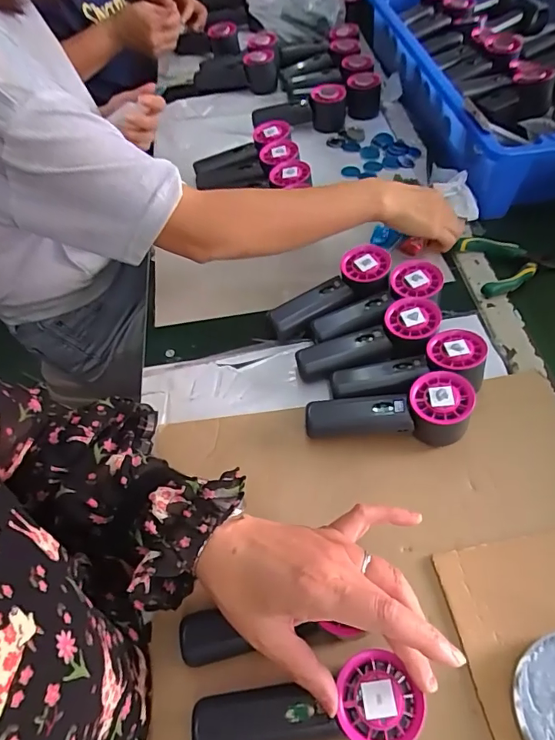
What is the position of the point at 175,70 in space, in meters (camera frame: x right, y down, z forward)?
(-0.209, -0.620, 1.022)

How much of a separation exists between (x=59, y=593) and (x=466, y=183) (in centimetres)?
68.0

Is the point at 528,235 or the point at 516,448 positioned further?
the point at 528,235

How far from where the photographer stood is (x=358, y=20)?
3.119 feet

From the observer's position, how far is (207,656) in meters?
0.335

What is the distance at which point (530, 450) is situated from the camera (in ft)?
1.437

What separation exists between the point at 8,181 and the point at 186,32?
74.3 centimetres

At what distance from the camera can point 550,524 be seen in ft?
1.285

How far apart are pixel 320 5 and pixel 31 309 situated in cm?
86.2

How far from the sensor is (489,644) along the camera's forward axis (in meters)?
0.338

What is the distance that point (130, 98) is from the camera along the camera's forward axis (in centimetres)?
67.5

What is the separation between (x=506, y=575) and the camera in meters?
0.369

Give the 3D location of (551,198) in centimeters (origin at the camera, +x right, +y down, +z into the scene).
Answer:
(40.9, -25.3, 68.6)

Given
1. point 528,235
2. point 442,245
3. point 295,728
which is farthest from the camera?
point 528,235

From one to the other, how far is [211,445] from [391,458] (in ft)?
0.590

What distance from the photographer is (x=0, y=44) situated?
17.44 inches

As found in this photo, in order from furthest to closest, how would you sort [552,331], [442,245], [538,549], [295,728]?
[552,331]
[442,245]
[538,549]
[295,728]

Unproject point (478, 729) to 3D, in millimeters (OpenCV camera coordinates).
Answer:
(143, 255, 307)

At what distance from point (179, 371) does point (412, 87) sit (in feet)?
2.244

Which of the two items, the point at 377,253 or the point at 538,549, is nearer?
the point at 538,549

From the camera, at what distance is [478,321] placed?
54.3cm

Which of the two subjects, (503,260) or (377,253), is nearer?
(377,253)

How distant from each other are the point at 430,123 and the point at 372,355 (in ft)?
1.749
